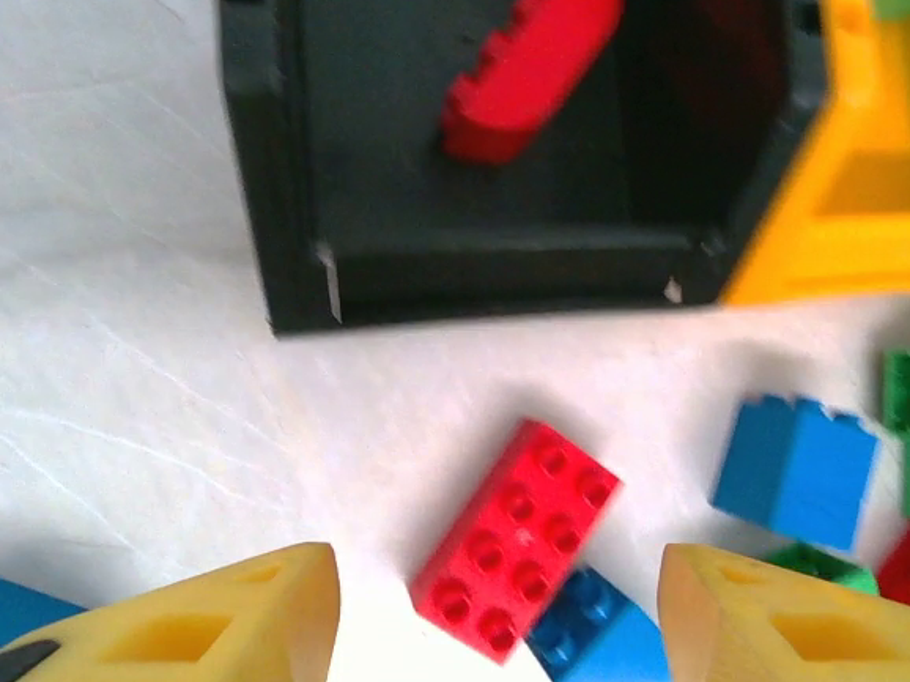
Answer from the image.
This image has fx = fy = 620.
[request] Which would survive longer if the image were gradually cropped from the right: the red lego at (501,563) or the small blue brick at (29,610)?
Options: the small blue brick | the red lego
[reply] the small blue brick
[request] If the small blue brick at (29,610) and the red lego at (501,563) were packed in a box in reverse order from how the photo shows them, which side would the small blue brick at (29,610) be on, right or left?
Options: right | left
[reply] right
